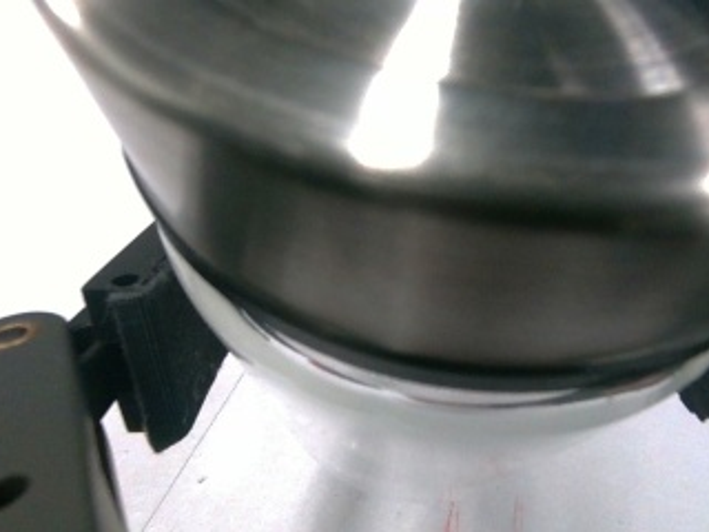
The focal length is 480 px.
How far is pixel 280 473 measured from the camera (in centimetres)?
17.4

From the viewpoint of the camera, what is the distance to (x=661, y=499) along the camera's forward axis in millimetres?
162

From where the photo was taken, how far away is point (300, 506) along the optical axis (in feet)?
0.550

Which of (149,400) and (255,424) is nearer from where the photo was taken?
(149,400)

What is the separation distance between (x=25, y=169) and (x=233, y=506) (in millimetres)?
195

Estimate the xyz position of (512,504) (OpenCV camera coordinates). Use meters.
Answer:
(0.056, 0.084, 0.164)

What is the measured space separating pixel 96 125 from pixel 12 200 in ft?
0.184

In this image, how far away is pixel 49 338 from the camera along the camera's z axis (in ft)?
0.234

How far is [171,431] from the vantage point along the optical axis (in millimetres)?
87

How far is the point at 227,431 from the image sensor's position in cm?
18.2

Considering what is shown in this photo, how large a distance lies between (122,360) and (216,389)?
11.7cm

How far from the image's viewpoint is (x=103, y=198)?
0.790 feet

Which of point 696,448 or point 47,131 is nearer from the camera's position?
point 696,448

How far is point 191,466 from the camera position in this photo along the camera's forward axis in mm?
176

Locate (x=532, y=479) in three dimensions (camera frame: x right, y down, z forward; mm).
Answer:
(65, 77, 168)

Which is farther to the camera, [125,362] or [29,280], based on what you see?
[29,280]
